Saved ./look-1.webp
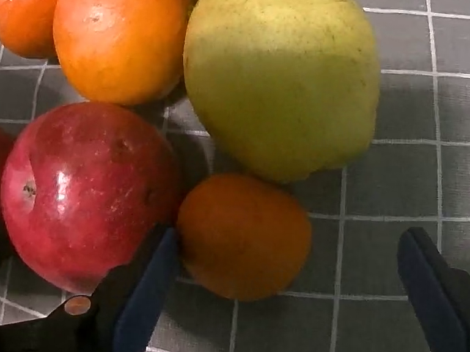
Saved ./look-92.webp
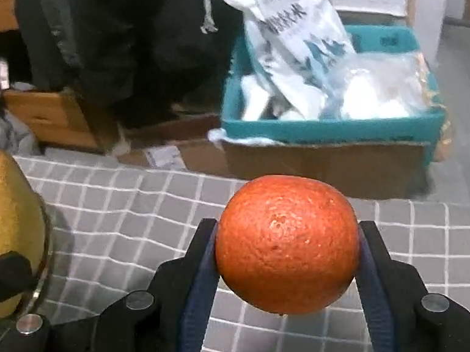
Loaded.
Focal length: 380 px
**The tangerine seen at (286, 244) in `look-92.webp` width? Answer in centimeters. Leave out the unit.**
4.0

